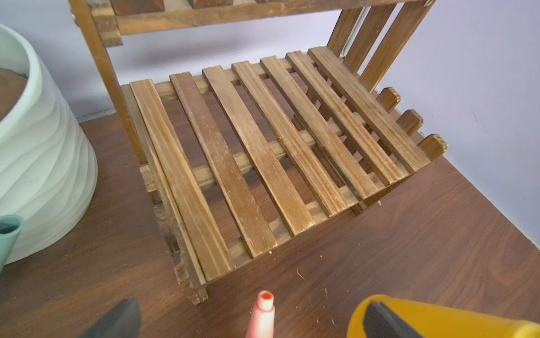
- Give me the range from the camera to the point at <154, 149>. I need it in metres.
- 0.210 m
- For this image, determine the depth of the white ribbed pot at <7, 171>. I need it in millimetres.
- 171 mm
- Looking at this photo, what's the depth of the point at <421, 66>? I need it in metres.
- 0.582 m
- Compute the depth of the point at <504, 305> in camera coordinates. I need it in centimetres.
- 40.9 cm
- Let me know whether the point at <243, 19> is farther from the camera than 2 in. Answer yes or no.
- Yes
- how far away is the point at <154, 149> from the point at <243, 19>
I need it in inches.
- 5.2 in
